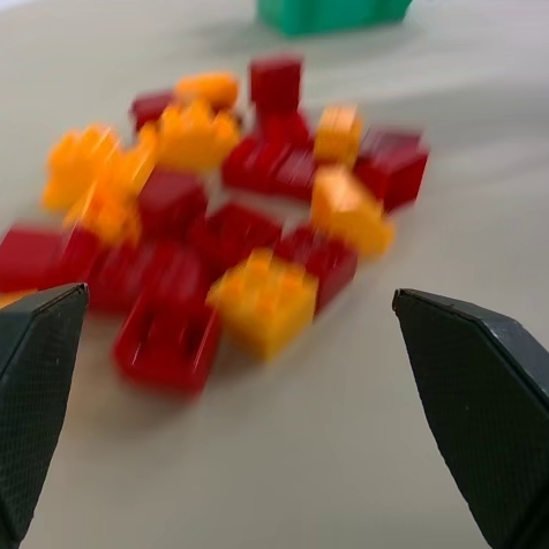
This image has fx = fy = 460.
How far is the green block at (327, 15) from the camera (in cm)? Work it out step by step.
True span ≈ 15.8 cm
Edge pixels: (258, 15), (404, 15)
Apparent span = 404 - 258 = 146 px
Distance = focal length * true span / apparent span = 460 * 15.8 / 146 = 49.8 cm
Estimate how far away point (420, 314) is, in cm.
9.2
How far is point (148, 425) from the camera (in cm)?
14.6
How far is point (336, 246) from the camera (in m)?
0.190
